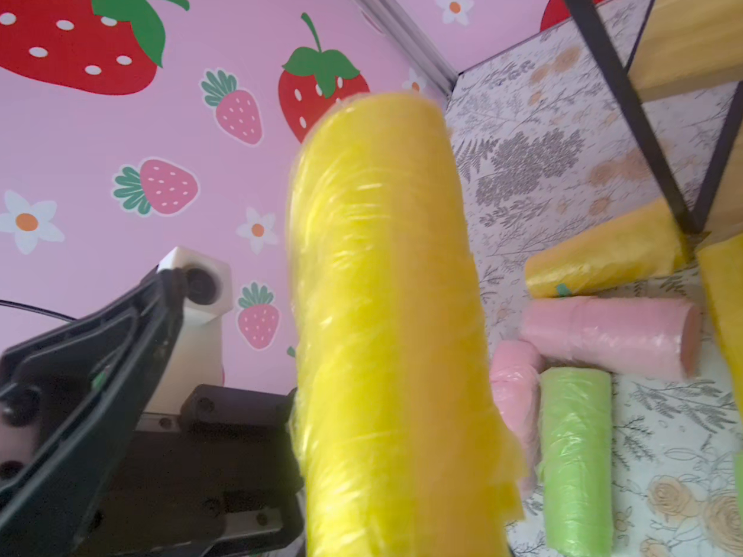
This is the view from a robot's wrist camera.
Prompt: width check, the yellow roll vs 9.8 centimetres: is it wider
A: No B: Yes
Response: A

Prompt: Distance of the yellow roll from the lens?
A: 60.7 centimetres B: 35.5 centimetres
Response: B

